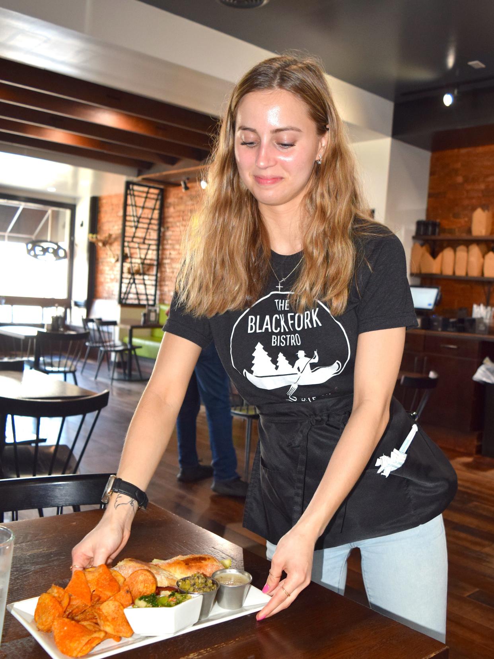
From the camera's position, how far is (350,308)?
3.82 ft

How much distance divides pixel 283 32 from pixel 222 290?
4.15m

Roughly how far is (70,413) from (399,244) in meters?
1.61

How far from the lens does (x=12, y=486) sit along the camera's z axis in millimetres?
1345

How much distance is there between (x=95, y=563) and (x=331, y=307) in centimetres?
61

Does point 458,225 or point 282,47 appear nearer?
point 282,47

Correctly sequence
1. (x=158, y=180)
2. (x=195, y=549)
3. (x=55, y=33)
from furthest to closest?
(x=158, y=180) → (x=55, y=33) → (x=195, y=549)

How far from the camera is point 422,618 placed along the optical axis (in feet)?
3.75

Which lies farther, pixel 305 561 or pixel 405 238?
pixel 405 238

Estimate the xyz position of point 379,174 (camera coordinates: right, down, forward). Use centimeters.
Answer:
(141, -165, 652)

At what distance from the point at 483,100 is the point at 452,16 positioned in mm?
1563

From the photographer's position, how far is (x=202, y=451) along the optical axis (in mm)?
4953

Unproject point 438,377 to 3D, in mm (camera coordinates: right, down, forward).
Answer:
(1768, 440, 5648)

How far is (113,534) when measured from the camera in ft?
3.28

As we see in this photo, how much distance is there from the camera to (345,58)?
16.9 feet

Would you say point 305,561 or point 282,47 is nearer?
point 305,561

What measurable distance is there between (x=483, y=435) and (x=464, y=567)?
106 inches

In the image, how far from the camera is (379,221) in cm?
127

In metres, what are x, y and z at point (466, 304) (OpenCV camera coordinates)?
(2.36, -0.27, 6.57)

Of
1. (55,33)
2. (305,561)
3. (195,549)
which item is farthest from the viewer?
(55,33)

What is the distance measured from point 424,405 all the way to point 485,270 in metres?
2.41

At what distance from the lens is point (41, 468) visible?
267 centimetres

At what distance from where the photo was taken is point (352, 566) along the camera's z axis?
115 inches
